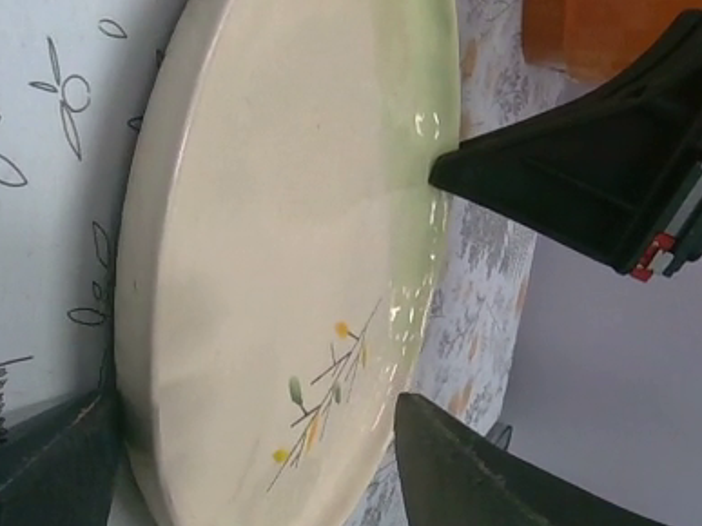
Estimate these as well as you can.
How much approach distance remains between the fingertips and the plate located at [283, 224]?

6.5 centimeters

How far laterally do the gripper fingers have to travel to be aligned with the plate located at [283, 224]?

0.8 centimeters right

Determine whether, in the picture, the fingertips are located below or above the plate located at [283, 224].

below

